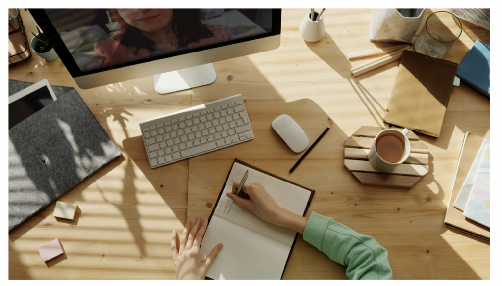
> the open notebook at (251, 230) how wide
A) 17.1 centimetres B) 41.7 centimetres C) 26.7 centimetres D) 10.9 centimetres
C
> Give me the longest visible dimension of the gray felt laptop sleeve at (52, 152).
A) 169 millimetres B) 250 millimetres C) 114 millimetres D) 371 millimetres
D
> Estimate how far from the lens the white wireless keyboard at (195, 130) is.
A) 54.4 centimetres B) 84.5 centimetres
B
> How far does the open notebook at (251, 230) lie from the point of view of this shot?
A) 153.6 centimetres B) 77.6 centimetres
B
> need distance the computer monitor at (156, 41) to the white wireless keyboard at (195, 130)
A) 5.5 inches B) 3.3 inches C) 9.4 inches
C
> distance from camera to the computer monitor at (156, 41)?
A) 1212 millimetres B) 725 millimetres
B
